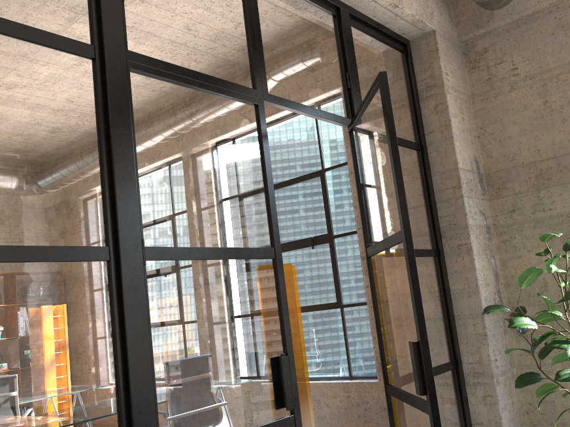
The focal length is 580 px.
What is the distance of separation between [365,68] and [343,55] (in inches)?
10.2

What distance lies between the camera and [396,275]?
2.78 meters

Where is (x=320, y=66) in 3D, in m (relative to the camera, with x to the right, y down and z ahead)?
(0.20, -0.84, 3.34)

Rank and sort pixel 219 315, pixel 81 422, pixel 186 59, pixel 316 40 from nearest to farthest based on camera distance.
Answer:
pixel 81 422
pixel 219 315
pixel 186 59
pixel 316 40

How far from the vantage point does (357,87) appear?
3.55 m

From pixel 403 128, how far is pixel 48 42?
8.39 feet

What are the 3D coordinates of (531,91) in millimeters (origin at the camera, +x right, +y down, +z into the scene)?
(1740, -866, 4115)

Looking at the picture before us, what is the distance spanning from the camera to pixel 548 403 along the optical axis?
3925mm

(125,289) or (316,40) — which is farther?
(316,40)

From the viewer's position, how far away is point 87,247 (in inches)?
77.5

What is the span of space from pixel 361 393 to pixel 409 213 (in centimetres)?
187

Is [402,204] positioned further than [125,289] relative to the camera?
Yes

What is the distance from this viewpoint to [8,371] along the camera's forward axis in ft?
5.58

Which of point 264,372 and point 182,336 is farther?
point 264,372

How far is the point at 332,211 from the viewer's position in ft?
17.3

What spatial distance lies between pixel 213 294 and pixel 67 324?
65 cm

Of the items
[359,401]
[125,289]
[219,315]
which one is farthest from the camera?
[359,401]

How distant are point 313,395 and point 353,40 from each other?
3.14 meters

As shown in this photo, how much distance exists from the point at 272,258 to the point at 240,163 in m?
0.46

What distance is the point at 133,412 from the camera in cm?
194

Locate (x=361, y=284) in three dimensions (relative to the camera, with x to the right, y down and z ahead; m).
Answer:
(0.67, 0.62, 5.02)

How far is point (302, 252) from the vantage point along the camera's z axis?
547 cm

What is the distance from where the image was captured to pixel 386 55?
4.01 m
